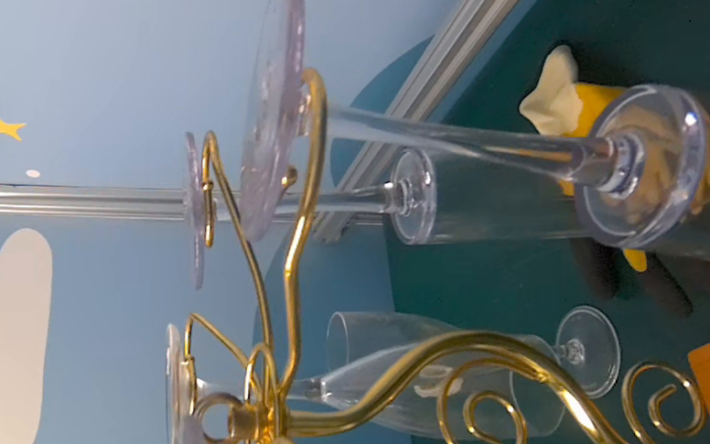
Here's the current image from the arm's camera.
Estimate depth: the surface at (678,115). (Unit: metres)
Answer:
0.199 m
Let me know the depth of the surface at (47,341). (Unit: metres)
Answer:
0.801 m
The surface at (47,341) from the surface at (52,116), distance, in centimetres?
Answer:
31.0 cm
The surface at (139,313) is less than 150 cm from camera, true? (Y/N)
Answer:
Y
